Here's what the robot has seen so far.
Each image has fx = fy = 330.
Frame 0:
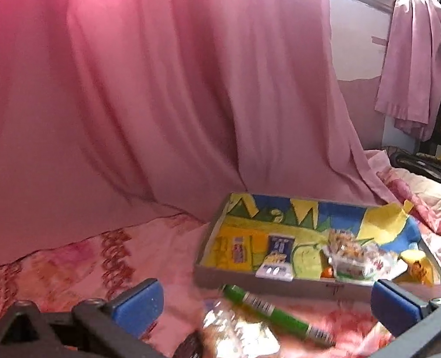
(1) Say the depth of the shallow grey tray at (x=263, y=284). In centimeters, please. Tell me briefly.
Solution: 39.0 cm.
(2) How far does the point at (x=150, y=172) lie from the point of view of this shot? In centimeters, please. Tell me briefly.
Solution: Close to 61.0 cm.
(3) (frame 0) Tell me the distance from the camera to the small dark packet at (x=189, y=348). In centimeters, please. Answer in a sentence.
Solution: That's 30.2 cm.
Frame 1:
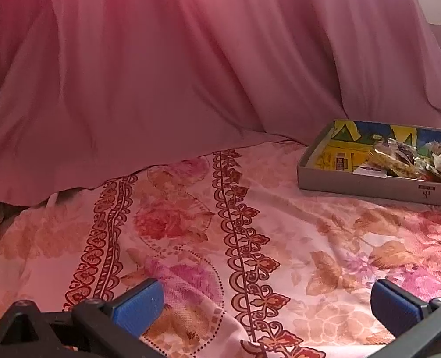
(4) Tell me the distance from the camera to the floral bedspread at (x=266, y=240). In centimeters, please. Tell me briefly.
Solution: 35.0 cm, roughly.
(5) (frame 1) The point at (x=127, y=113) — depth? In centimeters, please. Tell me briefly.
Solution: About 63.7 cm from the camera.
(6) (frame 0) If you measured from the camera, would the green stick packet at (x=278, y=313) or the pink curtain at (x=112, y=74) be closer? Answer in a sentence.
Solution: The green stick packet is closest.
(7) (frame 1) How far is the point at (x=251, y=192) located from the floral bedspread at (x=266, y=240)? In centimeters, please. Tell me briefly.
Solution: Approximately 9.9 cm.
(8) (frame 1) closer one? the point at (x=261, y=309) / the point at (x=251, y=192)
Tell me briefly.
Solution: Looks like the point at (x=261, y=309).
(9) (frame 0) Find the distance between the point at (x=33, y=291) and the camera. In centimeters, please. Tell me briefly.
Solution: Close to 35.4 cm.
